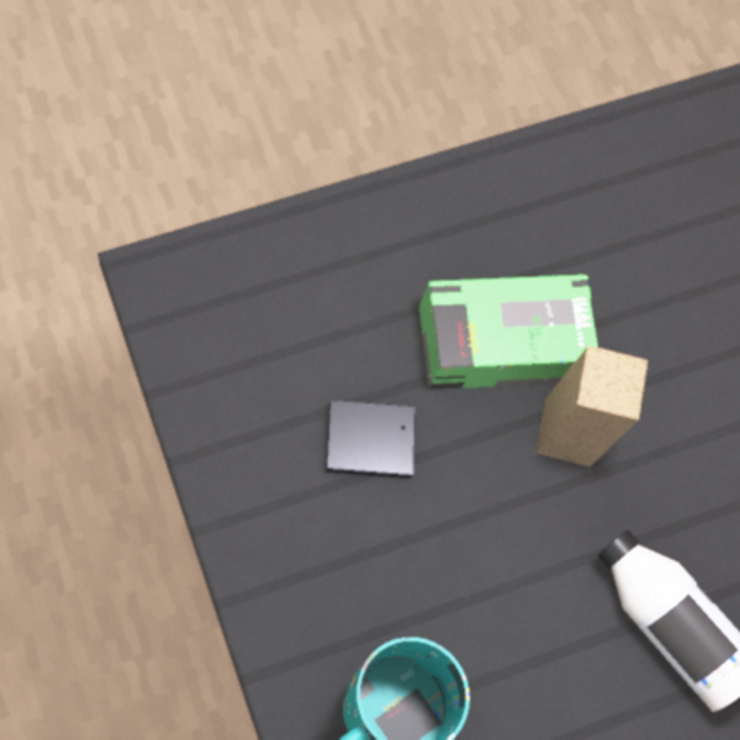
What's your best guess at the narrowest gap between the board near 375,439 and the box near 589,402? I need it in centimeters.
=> 9.7
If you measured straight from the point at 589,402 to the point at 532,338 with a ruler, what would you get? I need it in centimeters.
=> 10.4
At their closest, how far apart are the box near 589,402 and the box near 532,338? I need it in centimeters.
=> 1.3
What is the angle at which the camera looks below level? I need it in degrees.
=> 69
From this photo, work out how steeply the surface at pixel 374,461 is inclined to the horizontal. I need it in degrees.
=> 1
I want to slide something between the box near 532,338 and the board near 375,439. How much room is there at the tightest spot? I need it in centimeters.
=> 2.2
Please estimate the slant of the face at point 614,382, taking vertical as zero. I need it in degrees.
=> 90
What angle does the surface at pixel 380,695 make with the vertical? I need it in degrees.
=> 90
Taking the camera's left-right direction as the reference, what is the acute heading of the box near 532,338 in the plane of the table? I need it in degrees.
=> 5
